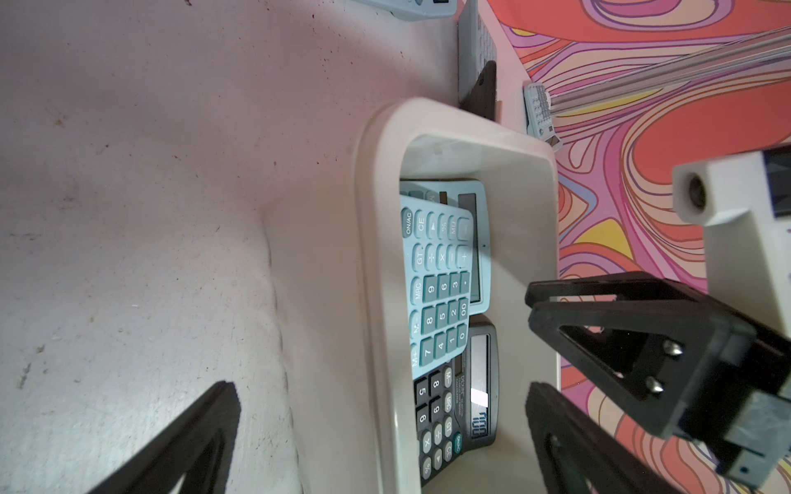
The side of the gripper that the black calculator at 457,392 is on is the right.
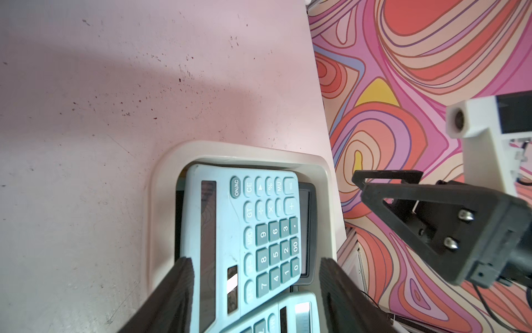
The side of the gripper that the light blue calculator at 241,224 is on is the left.
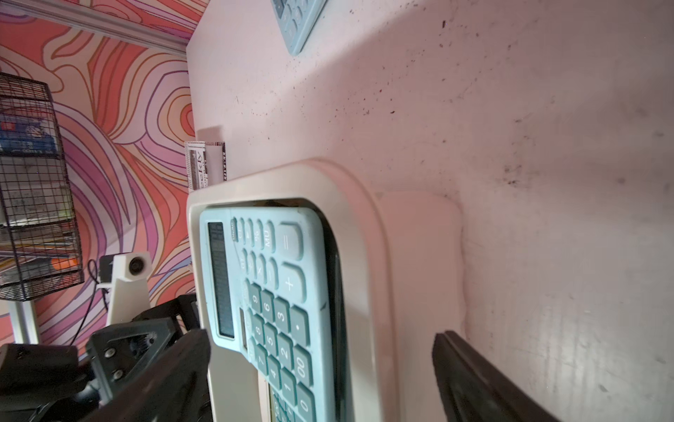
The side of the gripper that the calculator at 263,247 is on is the left.
